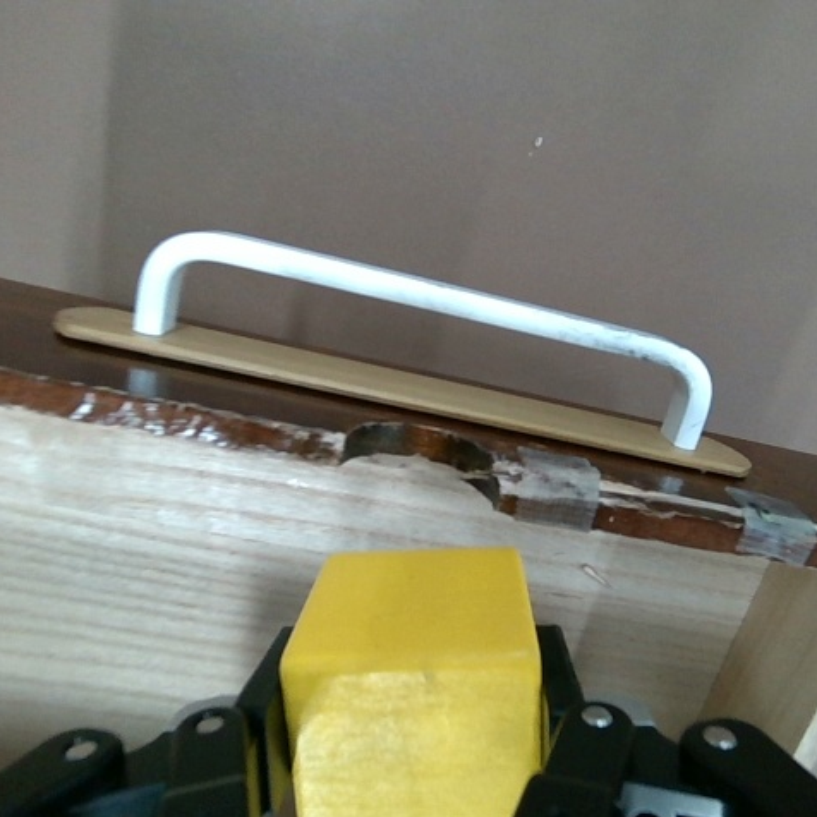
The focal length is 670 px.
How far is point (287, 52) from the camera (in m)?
0.285
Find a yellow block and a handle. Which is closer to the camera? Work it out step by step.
Yellow block: at (412, 656), depth ~ 12.5 cm
Handle: at (213, 248), depth ~ 17.0 cm
Compare the depths: 12.5 < 17.0
Answer: yellow block
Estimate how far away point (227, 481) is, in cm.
22.3
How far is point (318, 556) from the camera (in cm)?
23.6
